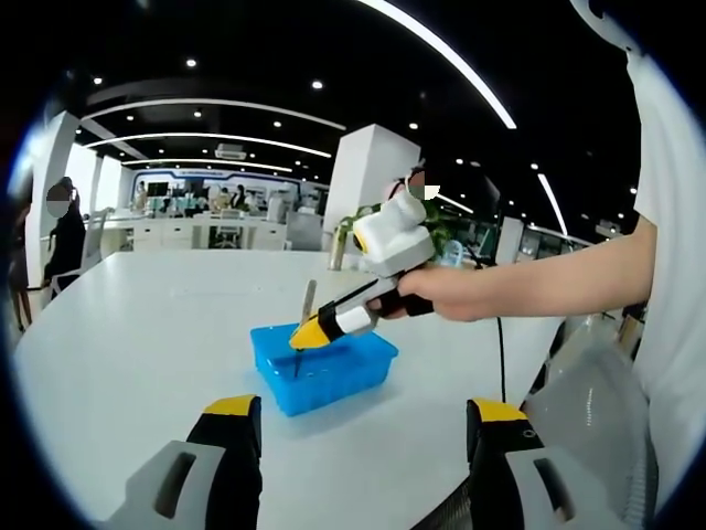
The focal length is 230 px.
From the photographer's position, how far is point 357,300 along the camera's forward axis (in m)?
0.231

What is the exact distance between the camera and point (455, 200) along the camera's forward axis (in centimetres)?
446.3

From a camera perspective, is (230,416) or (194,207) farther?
(194,207)

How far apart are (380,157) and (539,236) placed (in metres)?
4.179

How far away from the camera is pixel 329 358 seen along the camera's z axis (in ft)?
1.127

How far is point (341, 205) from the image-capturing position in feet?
10.647

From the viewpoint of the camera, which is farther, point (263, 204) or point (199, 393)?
point (263, 204)

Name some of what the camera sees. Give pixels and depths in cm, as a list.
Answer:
- container (332,387): 23.8 cm

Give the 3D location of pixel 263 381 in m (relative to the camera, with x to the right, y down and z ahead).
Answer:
(-0.135, 0.125, 0.266)

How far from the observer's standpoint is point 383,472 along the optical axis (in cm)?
17.2

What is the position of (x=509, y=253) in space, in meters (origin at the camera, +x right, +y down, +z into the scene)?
(3.473, -0.793, 4.856)

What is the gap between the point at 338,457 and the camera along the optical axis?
0.601 feet

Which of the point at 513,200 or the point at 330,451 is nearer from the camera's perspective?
the point at 330,451

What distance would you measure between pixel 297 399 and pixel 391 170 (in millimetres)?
3336

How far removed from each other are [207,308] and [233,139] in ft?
16.941

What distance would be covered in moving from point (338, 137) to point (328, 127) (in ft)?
1.211

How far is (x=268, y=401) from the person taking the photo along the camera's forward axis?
236mm

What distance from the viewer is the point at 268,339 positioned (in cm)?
28.9
